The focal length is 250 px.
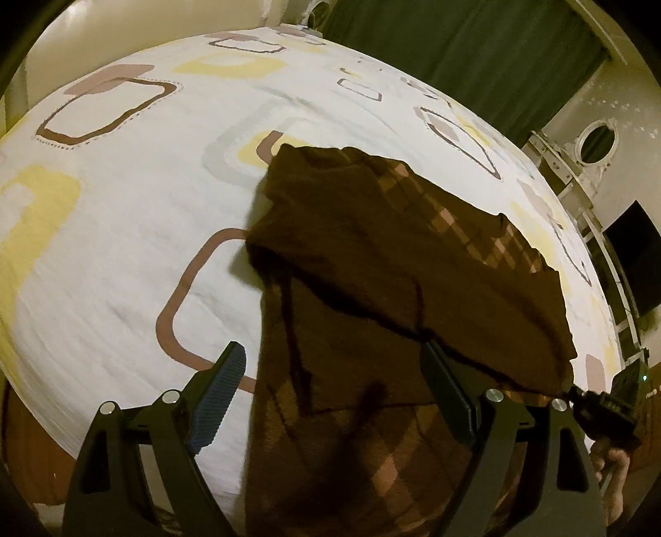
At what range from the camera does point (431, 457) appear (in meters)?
0.117

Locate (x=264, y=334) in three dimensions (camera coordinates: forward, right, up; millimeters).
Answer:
(135, -38, -32)

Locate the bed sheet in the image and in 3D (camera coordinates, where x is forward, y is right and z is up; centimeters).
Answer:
(124, 231), at (13.1, -14.6, 3.2)

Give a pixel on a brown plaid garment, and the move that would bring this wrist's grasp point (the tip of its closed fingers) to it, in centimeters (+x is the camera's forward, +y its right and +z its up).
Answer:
[372,256], offset (3.4, 2.6, 4.8)

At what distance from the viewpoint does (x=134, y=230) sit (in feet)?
0.444

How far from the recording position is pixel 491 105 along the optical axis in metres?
1.852

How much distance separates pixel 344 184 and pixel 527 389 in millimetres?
247

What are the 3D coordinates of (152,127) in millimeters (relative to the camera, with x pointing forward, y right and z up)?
(193, -203, 168)

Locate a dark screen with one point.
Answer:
(636, 256)

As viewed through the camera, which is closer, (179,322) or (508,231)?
(179,322)

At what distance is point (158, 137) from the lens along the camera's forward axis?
0.189m

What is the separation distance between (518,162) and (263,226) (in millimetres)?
1162

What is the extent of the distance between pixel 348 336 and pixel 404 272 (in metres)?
0.061

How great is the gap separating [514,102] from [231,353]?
3243 mm

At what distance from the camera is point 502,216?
1.055 ft

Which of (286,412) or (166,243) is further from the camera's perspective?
(166,243)

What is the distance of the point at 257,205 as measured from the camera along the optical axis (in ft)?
0.600

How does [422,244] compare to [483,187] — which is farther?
[483,187]

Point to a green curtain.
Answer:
[455,54]

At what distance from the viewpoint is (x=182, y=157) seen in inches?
7.27

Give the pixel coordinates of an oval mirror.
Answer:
(597, 141)

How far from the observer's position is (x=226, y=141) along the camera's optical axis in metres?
0.214
